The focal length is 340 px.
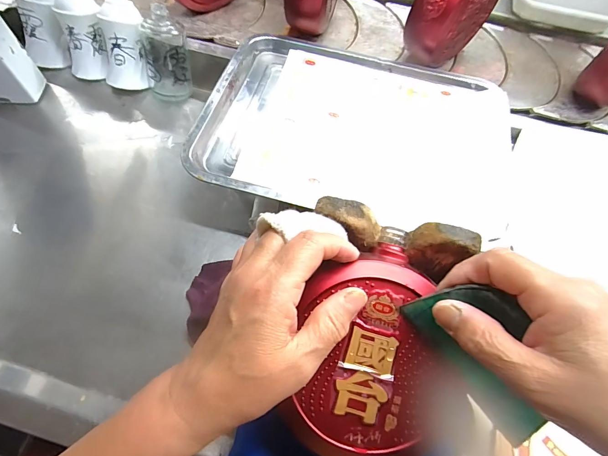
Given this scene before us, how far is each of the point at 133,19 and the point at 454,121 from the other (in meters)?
0.446

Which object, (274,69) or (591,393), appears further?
(274,69)

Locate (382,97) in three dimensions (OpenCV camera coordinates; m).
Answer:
(0.101, -0.168, 0.448)

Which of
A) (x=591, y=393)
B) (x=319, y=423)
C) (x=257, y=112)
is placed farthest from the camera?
(x=257, y=112)

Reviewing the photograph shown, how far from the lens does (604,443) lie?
0.508 ft

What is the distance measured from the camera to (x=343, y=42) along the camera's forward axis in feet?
1.739

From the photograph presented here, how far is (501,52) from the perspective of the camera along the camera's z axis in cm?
53.3

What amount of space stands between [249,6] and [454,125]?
1.231 ft

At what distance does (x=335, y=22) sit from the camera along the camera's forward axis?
544 mm

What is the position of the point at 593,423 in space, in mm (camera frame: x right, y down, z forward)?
(128, 87, 153)

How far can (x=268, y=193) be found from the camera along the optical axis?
0.339m

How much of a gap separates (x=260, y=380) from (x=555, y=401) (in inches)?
5.47

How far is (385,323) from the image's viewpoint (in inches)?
8.79

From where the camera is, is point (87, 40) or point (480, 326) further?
point (87, 40)

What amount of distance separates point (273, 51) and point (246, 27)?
0.116 metres

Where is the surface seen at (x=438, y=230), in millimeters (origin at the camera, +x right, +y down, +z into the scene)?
(97, 2, 251)

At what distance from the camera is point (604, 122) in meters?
0.481

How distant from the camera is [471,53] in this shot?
1.733 feet

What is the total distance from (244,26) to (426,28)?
271 mm

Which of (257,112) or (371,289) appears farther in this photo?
(257,112)

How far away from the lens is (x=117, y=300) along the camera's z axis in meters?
0.340

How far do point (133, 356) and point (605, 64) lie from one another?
0.636 meters

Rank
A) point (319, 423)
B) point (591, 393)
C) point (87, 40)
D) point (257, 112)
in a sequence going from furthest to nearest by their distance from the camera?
point (87, 40) > point (257, 112) > point (319, 423) > point (591, 393)
